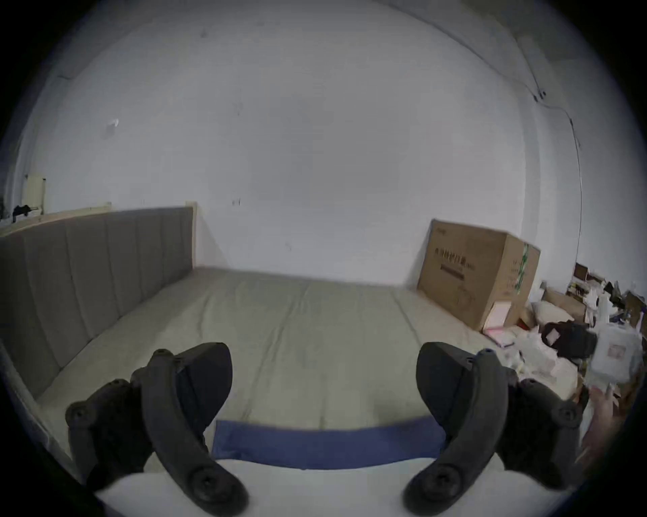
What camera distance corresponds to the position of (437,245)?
111.5cm

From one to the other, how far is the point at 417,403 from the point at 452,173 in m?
1.405

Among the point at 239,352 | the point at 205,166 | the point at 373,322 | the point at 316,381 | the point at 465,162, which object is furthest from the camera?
the point at 465,162

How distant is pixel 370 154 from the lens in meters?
1.017

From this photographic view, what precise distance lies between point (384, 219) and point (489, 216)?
100.9 centimetres

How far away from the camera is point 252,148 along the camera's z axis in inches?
36.49

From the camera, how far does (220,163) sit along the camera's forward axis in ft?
3.019

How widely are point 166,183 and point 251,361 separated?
1.200 meters

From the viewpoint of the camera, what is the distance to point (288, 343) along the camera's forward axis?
1.753ft

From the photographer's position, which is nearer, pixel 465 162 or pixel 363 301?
pixel 363 301

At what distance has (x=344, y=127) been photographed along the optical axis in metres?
0.955

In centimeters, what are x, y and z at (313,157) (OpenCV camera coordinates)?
(-6.0, -57.7, 98.7)

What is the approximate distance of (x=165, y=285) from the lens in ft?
2.251

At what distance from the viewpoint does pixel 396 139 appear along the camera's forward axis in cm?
100.4

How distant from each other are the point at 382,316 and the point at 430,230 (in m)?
0.777

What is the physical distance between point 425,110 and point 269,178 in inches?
46.56

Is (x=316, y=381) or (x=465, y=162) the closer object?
(x=316, y=381)

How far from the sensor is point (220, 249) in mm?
1046

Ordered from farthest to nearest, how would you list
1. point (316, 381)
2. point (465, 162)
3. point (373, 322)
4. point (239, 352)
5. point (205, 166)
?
point (465, 162) → point (205, 166) → point (373, 322) → point (239, 352) → point (316, 381)

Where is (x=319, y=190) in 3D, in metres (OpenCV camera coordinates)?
(-0.023, -0.394, 1.040)

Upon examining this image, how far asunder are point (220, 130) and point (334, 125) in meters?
0.684

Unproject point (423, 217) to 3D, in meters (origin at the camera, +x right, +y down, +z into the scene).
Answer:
(0.674, -0.280, 1.162)

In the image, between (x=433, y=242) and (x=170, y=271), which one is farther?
(x=433, y=242)
